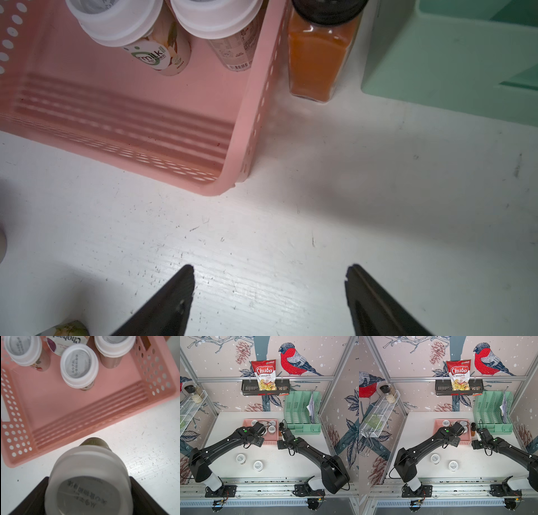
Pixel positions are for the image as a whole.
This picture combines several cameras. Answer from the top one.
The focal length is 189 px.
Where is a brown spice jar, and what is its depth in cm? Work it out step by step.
Pixel: (320, 52)
Opposite edges: (287, 42), (350, 52)
Size in the image = sqrt((350 - 287)^2 + (52 - 42)^2) = 64 px
Real size: about 4.1 cm
Depth = focal length * real size / size in the image = 189 * 4.1 / 64 = 12.1 cm
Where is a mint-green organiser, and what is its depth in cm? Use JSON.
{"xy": [451, 58], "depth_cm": 12.5}
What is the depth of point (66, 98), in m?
0.223
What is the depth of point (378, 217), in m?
0.177
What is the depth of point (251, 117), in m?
0.114
